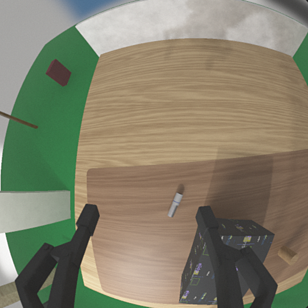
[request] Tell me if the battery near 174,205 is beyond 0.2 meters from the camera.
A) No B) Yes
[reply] B
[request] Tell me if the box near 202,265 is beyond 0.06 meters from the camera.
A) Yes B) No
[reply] A
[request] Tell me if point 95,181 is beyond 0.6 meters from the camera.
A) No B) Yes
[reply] A
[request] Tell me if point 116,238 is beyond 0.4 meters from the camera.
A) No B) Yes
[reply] A
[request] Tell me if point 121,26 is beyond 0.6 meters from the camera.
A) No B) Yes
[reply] A
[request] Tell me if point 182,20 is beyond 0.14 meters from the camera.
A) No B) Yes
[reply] B
